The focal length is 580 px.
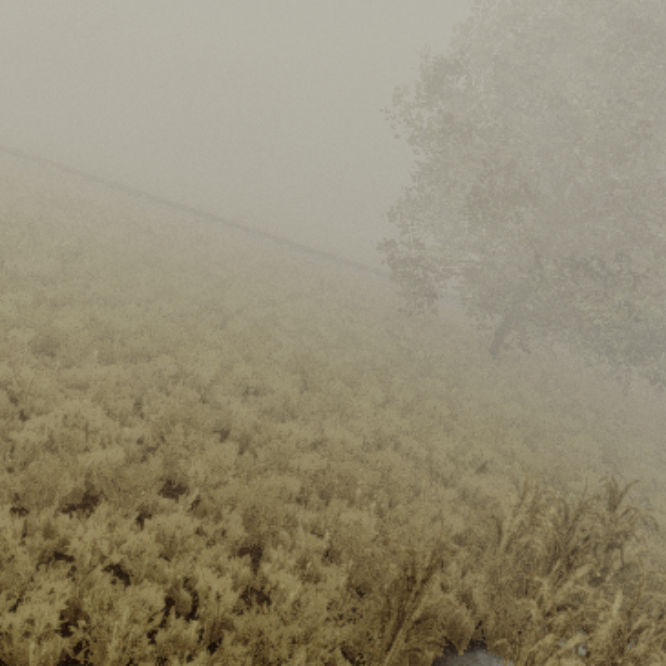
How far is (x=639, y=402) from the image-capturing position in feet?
90.3

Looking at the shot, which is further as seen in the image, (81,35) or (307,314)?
(81,35)

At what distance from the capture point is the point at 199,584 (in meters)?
6.01

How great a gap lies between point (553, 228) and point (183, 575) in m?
20.7

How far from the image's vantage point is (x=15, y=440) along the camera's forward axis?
23.7 feet

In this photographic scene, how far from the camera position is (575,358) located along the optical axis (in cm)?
3328

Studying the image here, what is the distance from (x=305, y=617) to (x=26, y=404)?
4787mm

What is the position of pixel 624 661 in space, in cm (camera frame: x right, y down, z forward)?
(283, 313, 640)

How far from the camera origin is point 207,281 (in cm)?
1948

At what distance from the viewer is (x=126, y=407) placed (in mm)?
8873

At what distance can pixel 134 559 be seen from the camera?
6034 mm

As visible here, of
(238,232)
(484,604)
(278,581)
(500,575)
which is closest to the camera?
(278,581)

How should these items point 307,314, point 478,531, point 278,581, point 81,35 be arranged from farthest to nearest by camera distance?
point 81,35
point 307,314
point 478,531
point 278,581

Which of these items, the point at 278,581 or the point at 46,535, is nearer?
the point at 46,535

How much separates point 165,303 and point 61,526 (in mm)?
8607

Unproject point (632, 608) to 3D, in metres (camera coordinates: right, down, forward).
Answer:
(3.05, 2.75, 6.64)

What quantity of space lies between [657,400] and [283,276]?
1937cm

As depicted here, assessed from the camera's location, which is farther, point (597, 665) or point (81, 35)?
point (81, 35)

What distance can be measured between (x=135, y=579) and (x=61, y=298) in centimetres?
815

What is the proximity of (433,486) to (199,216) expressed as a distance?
2611 cm

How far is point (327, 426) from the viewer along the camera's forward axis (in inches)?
432

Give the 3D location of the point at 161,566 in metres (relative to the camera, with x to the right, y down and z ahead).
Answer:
(-1.72, 2.26, 6.14)

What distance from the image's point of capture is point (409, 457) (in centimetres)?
1133
